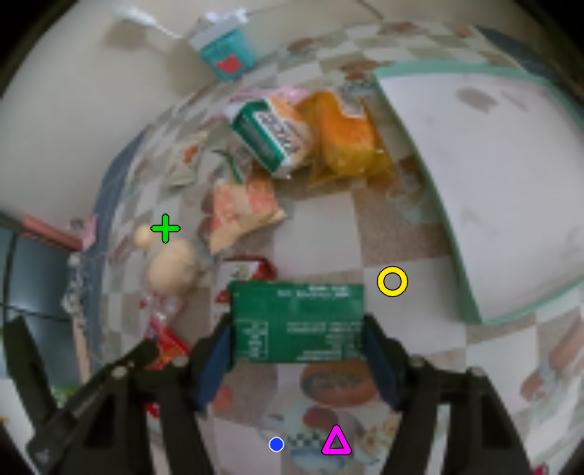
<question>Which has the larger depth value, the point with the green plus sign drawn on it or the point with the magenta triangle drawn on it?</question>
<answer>point with the green plus sign drawn on it</answer>
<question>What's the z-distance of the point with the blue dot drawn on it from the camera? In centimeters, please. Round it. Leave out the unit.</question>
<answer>13</answer>
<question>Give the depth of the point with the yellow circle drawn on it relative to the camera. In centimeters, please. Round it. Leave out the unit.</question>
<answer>14</answer>
